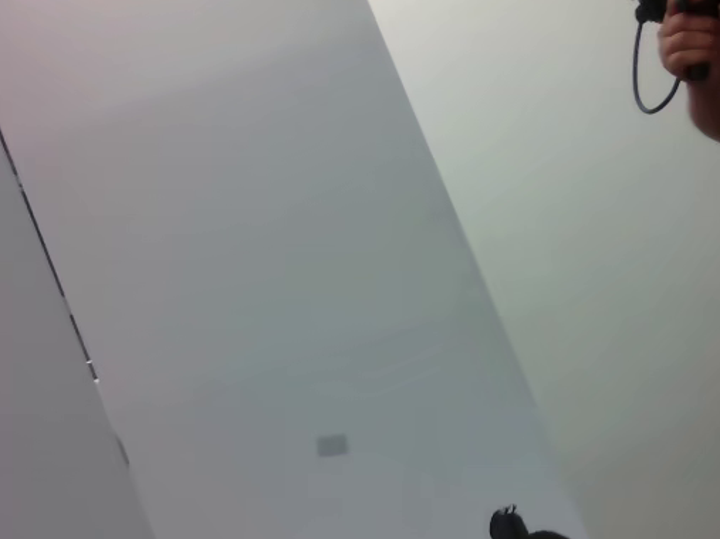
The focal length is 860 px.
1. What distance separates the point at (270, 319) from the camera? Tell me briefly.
913 millimeters from the camera.
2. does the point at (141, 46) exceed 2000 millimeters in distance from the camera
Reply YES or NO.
NO
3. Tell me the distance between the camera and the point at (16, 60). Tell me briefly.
I'd estimate 961 millimeters.
